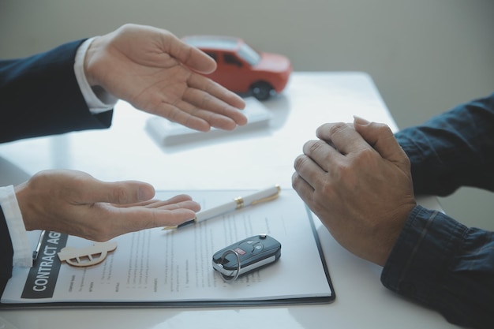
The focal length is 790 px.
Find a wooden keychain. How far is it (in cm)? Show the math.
Pixel: (87, 254)
Edges: (60, 259), (116, 248)
Size in pixels = √((116 − 60)² + (259 − 248)²) = 57 px
True size ≈ 5.3 cm
Depth = focal length × true size ÷ size in pixels = 790 × 5.3 ÷ 57 = 73.5 cm
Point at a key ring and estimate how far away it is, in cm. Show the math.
Pixel: (233, 277)
Edges: (230, 249), (230, 282)
Size in pixels = 282 − 249 = 33 px
True size ≈ 3.0 cm
Depth = focal length × true size ÷ size in pixels = 790 × 3.0 ÷ 33 = 71.8 cm
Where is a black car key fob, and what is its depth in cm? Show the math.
Pixel: (246, 256)
Edges: (214, 268), (280, 244)
Size in pixels = √((280 − 214)² + (268 − 244)²) = 70 px
True size ≈ 6.5 cm
Depth = focal length × true size ÷ size in pixels = 790 × 6.5 ÷ 70 = 73.4 cm
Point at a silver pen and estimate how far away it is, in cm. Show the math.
Pixel: (233, 205)
Edges: (163, 229), (280, 188)
Size in pixels = √((280 − 163)² + (229 − 188)²) = 124 px
True size ≈ 12.8 cm
Depth = focal length × true size ÷ size in pixels = 790 × 12.8 ÷ 124 = 81.5 cm
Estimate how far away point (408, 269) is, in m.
0.712
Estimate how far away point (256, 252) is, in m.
0.737
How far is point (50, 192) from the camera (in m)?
0.720
